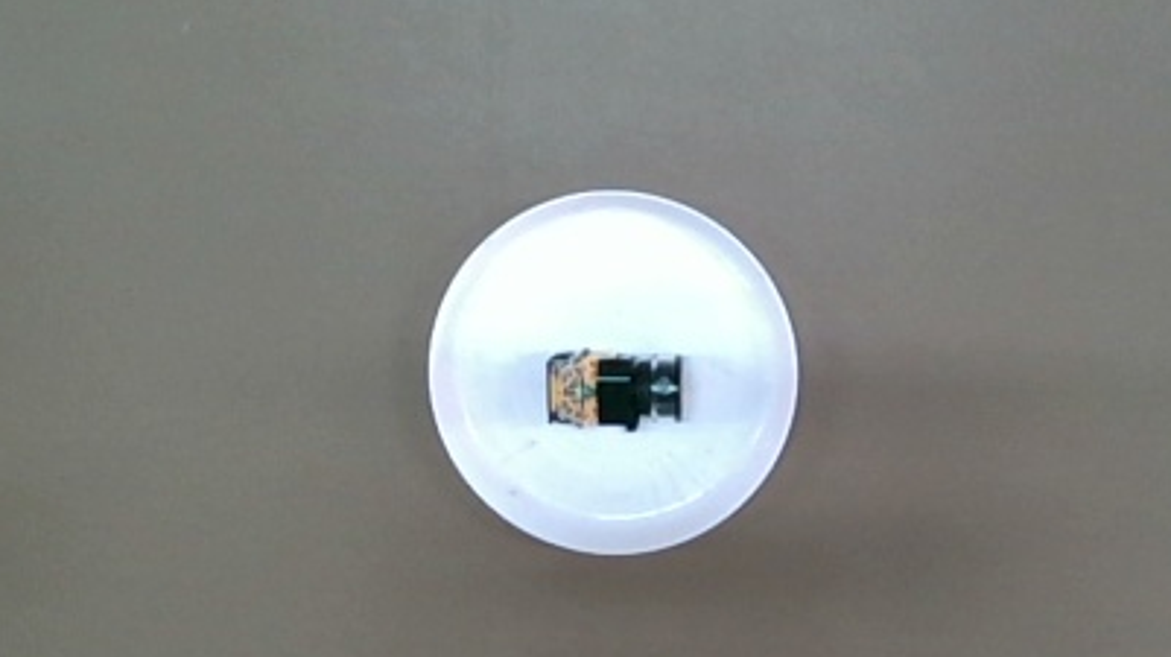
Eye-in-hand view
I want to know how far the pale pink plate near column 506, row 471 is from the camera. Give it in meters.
0.59

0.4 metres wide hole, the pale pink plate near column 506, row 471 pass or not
Yes

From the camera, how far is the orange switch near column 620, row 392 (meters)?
0.56

